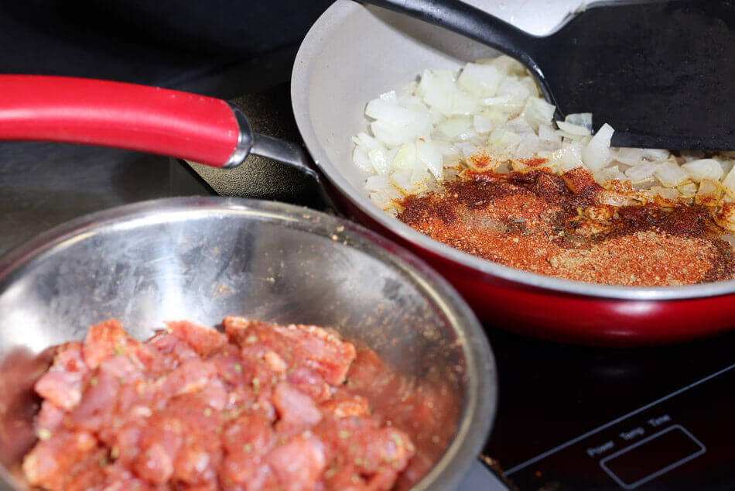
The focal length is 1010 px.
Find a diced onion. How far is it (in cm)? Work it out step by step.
Pixel: (703, 169)
Edges: (682, 167), (723, 172)
Size in the image = sqrt((723 - 682)^2 + (172 - 167)^2) = 41 px
Actual size ≈ 1.9 cm
Depth = focal length * actual size / size in the image = 1010 * 1.9 / 41 = 46.8 cm
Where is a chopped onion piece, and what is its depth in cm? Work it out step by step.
Pixel: (598, 149)
Edges: (590, 169), (607, 124)
Size in the image = sqrt((607 - 590)^2 + (169 - 124)^2) = 48 px
Actual size ≈ 2.2 cm
Depth = focal length * actual size / size in the image = 1010 * 2.2 / 48 = 46.3 cm
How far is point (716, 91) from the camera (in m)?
0.464
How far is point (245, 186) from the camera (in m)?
0.440
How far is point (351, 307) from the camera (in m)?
0.354
